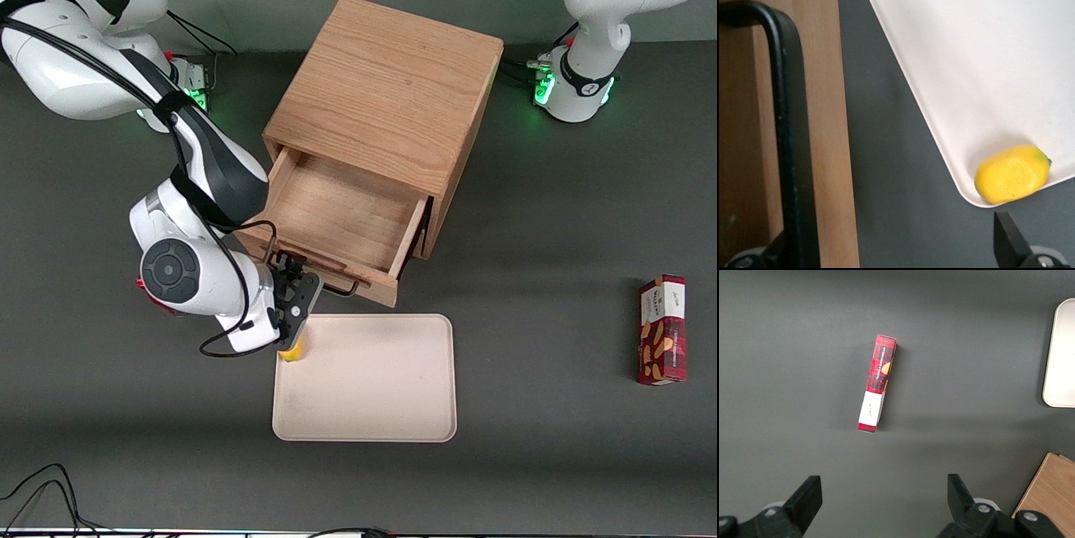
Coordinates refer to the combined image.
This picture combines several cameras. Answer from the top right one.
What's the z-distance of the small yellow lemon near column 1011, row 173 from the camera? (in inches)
Its depth is about 12.2 in.
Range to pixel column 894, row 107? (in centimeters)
I'd say 39.3 cm.
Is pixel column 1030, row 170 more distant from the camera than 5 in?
Yes
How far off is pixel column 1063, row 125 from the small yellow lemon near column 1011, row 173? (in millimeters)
They're about 85 mm apart.
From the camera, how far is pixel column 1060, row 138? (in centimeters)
Maybe 32.8 cm.
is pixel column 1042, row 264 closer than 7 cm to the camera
No
